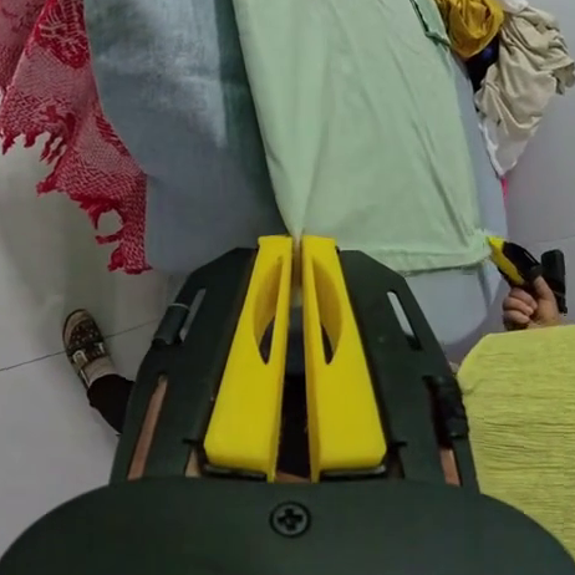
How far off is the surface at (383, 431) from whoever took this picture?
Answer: Approximately 7.0 cm.
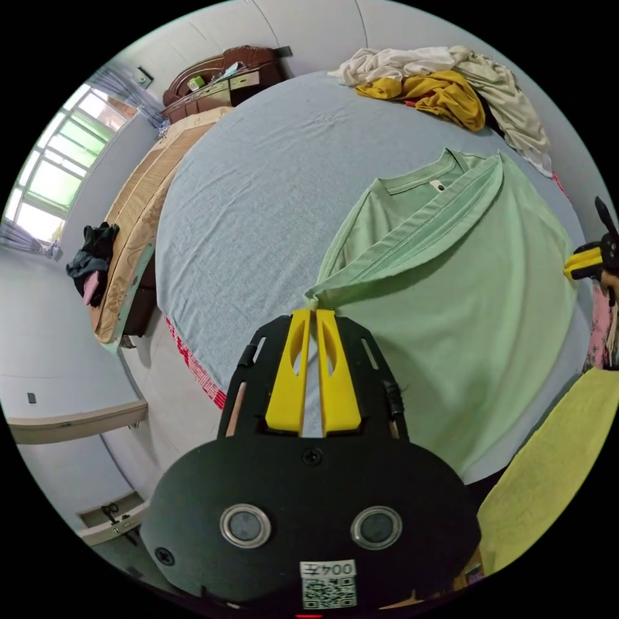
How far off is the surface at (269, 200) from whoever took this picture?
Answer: Approximately 26.4 cm.
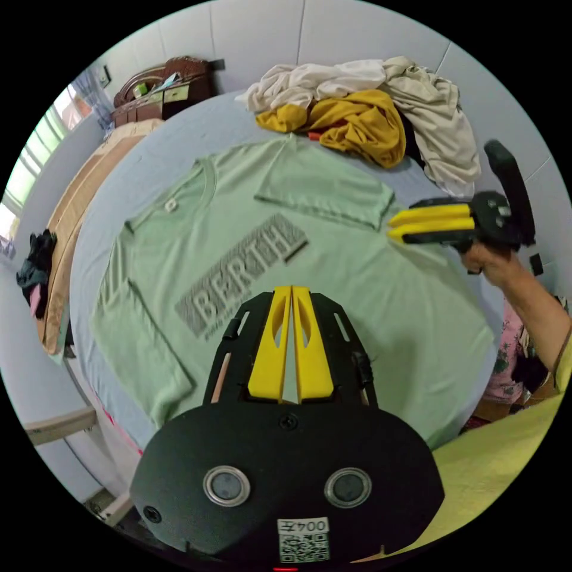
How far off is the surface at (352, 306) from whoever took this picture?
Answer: Approximately 22.9 cm.
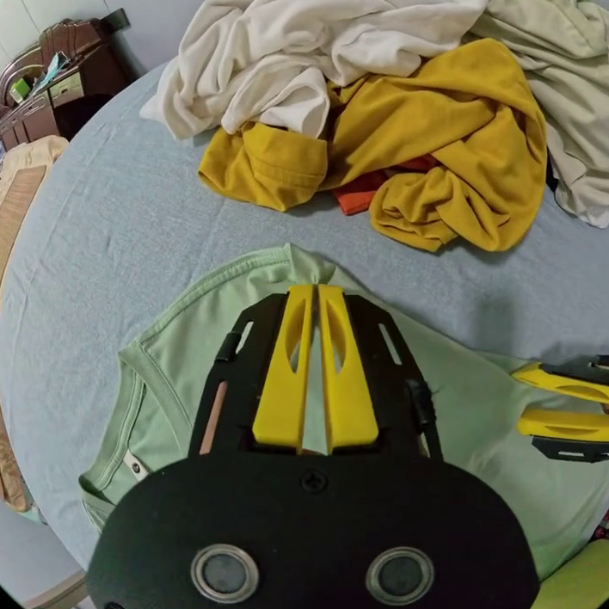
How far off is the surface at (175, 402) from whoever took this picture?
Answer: Approximately 19.2 cm.
